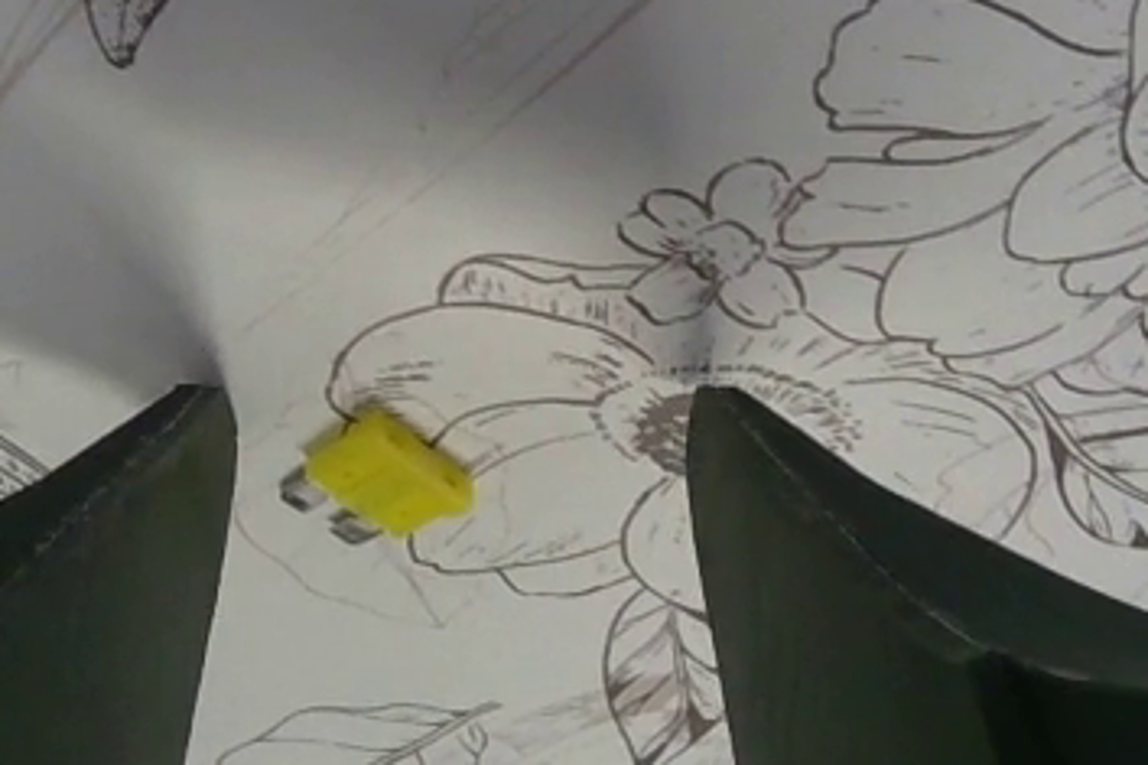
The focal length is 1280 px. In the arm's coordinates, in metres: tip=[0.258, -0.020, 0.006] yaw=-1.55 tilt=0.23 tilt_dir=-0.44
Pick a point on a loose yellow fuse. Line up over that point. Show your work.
Loose yellow fuse: at (388, 473)
Going straight down, the gripper lands at: (410, 384)
Offset right in the picture ≈ -0.003 m
Offset up in the picture ≈ -0.012 m
Picture right, in the arm's axes = (cos(yaw), sin(yaw)) = (cos(-1.55), sin(-1.55)) = (0.021, -1.000)
Picture up, in the arm's axes = (-sin(yaw), cos(yaw)) = (1.000, 0.021)
Move = offset right × picture right + offset up × picture up = -0.003 × (0.021, -1.000) + (-0.012) × (1.000, 0.021) = (-0.012, 0.003) m
Goal = tip + move = (0.258, -0.020) + (-0.012, 0.003) = (0.246, -0.017) m
Length of the move = √((-0.012)² + 0.003²) = 0.012 m
Already lined up (within 0.02 m)? 0.012 < 0.02, so yes
